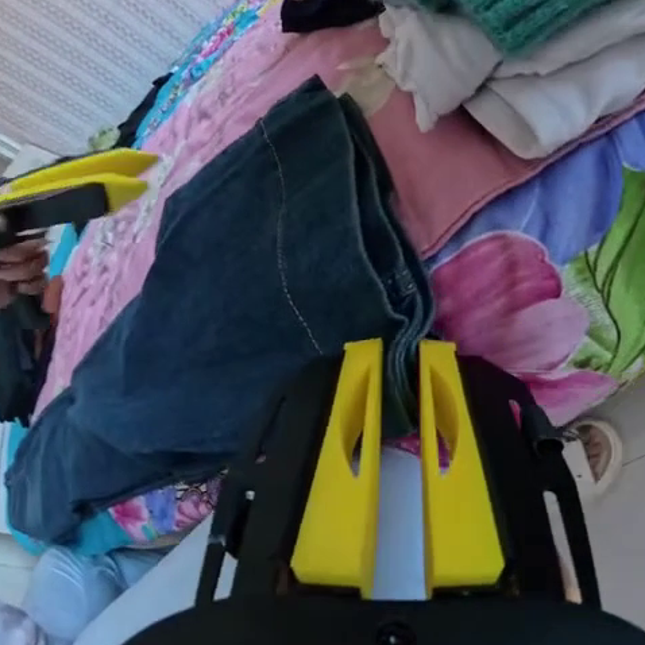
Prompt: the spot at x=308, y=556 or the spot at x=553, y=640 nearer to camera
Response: the spot at x=553, y=640

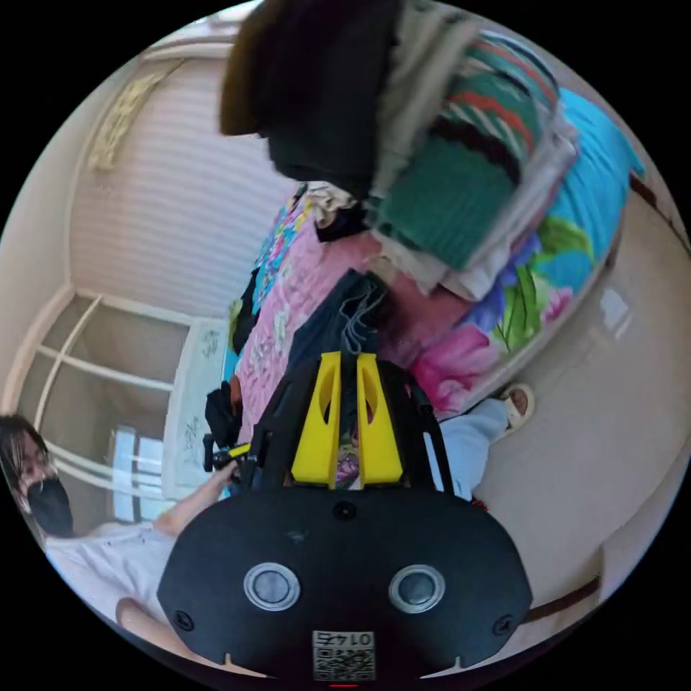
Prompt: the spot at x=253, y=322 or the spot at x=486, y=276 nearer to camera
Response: the spot at x=486, y=276

